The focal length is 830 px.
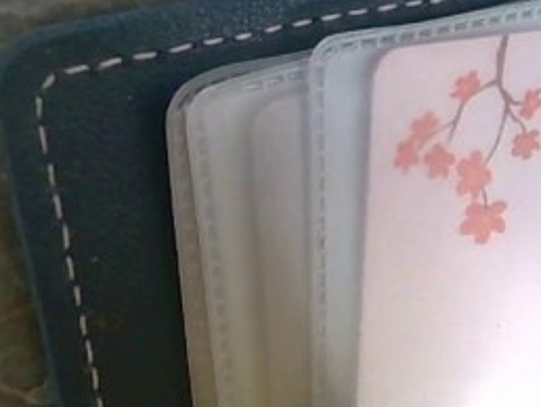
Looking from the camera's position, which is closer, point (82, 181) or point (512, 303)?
point (82, 181)

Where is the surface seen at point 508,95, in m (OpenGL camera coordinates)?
(0.025, 0.011, -0.085)

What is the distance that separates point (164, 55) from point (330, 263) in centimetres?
2.7

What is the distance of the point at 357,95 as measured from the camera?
7.7 cm

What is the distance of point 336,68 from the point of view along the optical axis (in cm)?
7.5

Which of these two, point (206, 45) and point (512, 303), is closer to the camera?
point (206, 45)

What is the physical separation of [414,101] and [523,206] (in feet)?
0.070

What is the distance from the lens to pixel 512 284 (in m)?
0.095

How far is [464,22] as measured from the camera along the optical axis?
0.082m

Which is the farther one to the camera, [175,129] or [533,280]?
[533,280]

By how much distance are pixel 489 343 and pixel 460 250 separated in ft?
0.048

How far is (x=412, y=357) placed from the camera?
92 mm

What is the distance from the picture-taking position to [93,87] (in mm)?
70

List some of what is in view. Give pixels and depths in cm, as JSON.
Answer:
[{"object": "navy card holder", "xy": [89, 225], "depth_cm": 7.4}, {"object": "white credit card", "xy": [518, 288], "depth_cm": 9.6}]

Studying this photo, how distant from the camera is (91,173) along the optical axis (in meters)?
0.073

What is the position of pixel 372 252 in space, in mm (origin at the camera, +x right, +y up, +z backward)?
(11, -5, -84)

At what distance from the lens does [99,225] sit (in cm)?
7.5
